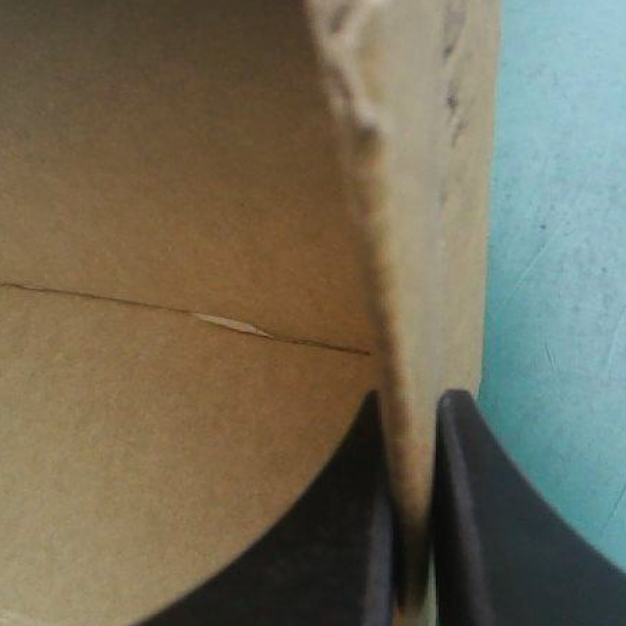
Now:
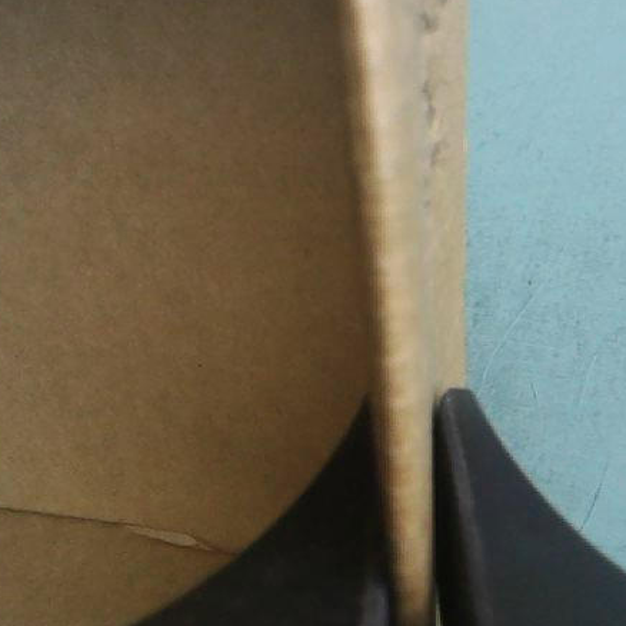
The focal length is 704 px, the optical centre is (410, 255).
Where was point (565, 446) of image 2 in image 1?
[590, 416]
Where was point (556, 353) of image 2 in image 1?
[578, 307]
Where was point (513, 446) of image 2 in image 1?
[526, 417]
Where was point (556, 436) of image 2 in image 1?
[579, 405]
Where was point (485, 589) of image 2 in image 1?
on the gripper
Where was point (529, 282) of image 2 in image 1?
[545, 226]
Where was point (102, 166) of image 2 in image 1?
out of view
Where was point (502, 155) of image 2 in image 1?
[512, 85]
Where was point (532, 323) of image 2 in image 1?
[548, 273]
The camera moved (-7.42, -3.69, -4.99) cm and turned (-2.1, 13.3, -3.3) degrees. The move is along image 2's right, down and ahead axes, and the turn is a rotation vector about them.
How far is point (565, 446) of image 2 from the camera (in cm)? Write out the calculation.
Same point in image 1: (590, 416)
Lens distortion: small
Corrected for the turn = (590, 416) rotated by (2.1, -13.3, 3.3) degrees = (414, 390)
Disparity in x = 414 - 565 = -151 px
Pixels from centre = 414 - 410 = 4 px
Depth = (focal length * move right - pixels from centre * move ahead) / disparity = (704 * (-7.42) - 4 * (-4.99)) / (-151) = (-5223.68 - (-19.96)) / (-151) = -5203.72 / (-151) = 34.5 cm
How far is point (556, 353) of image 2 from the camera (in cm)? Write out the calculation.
Same point in image 1: (578, 307)
Lens distortion: small
Corrected for the turn = (578, 307) rotated by (2.1, -13.3, 3.3) degrees = (409, 285)
Disparity in x = 409 - 556 = -147 px
Pixels from centre = 409 - 410 = -1 px
Depth = (focal length * move right - pixels from centre * move ahead) / disparity = (704 * (-7.42) - (-1) * (-4.99)) / (-147) = (-5223.68 - 4.99) / (-147) = -5228.67 / (-147) = 35.6 cm
